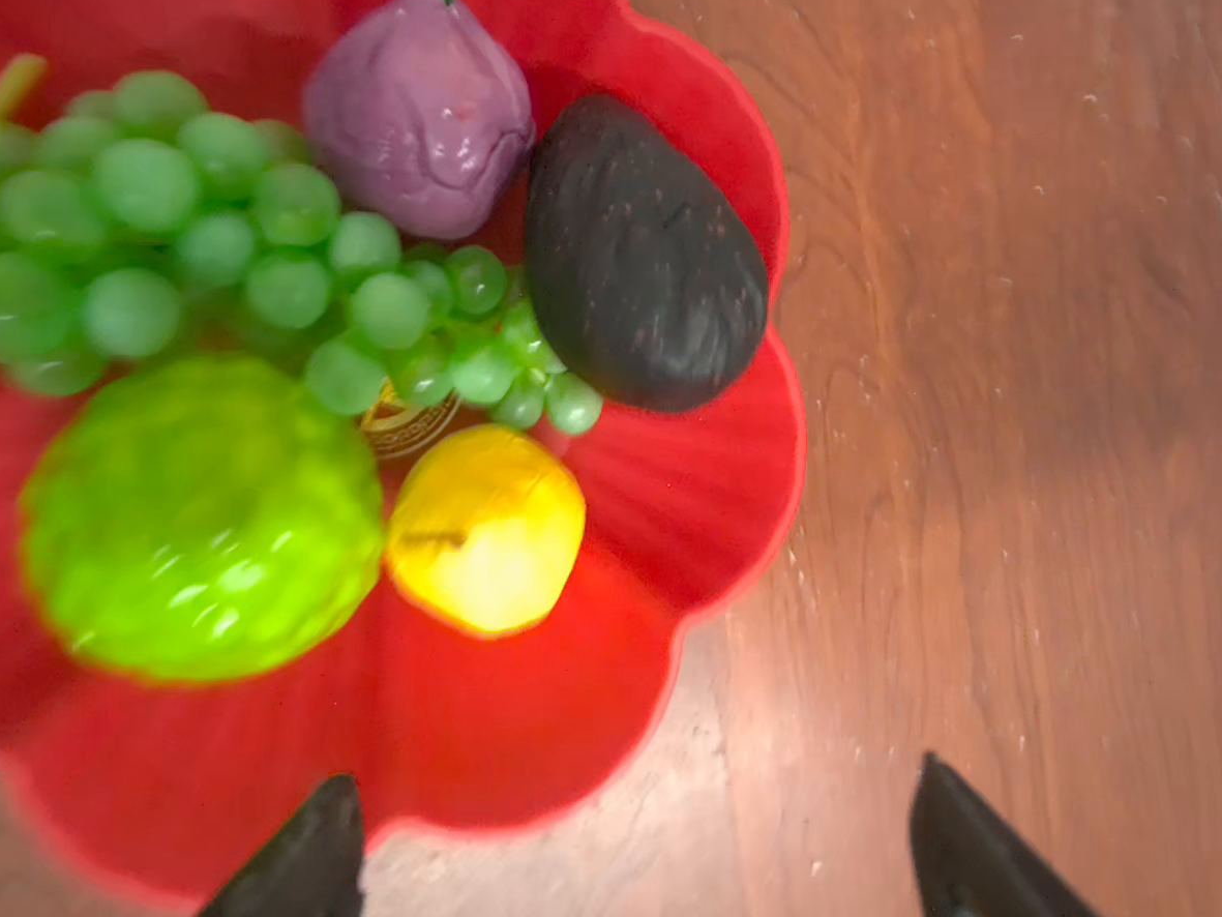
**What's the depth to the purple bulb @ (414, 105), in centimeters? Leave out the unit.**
16.9

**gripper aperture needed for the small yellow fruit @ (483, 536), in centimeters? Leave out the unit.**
5.1

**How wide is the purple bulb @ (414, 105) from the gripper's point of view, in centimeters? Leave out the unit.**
5.3

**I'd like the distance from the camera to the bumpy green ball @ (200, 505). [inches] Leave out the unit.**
5.9

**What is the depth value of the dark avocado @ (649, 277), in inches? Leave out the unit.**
6.4

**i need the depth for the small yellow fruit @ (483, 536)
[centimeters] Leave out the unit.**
18.4

